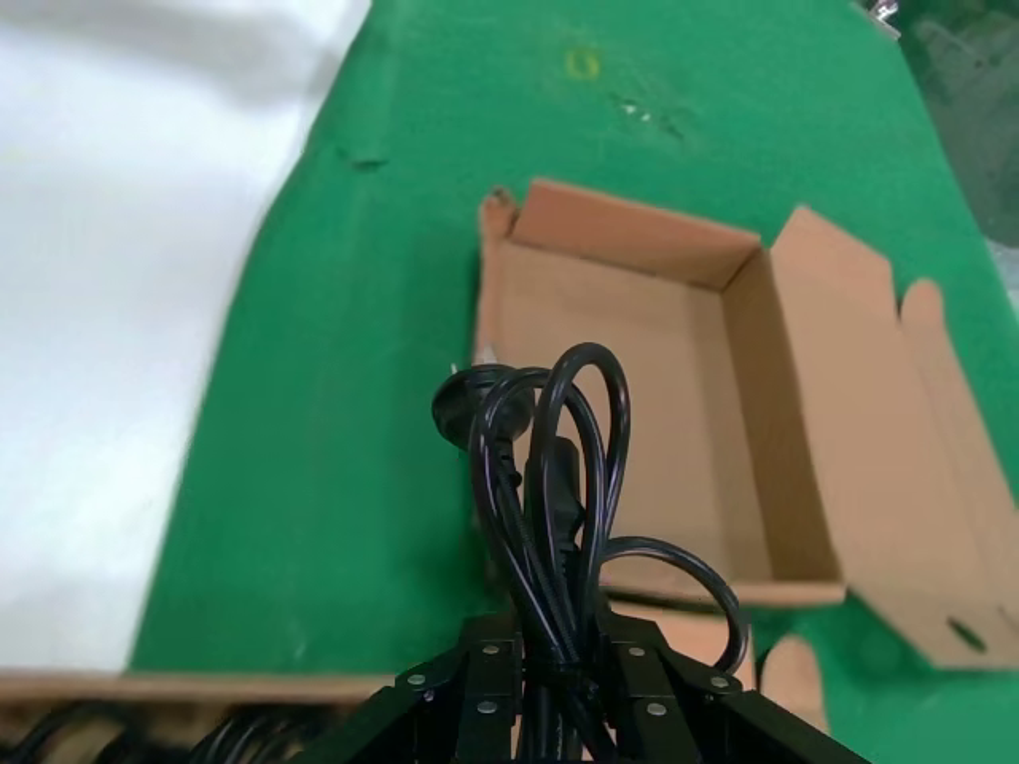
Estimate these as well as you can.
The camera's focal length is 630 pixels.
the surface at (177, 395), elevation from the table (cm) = 0.0
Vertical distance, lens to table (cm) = 33.3
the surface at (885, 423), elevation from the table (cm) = 2.2
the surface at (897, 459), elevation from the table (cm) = 2.3
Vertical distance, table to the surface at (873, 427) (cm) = 2.6
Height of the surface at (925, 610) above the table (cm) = 4.2
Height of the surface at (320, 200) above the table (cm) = 0.0
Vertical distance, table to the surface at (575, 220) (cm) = 3.4
